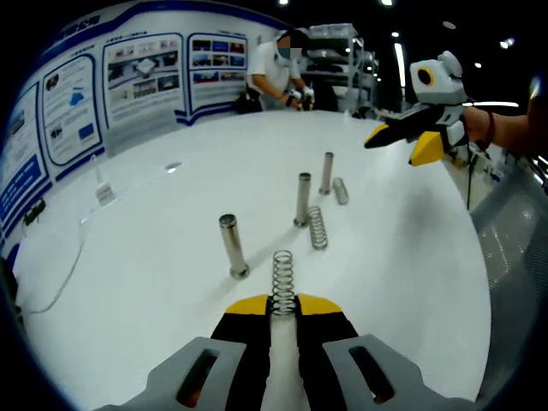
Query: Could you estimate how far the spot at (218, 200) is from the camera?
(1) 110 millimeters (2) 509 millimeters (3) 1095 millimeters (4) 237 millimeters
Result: 4
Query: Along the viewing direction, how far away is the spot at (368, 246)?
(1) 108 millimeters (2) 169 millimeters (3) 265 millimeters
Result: 2
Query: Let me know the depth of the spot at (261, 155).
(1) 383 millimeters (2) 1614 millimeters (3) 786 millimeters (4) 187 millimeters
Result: 1
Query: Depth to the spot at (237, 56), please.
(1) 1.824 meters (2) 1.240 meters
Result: 1
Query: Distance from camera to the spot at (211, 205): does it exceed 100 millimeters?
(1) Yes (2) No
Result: 1
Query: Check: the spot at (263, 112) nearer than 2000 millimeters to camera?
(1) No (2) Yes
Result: 2
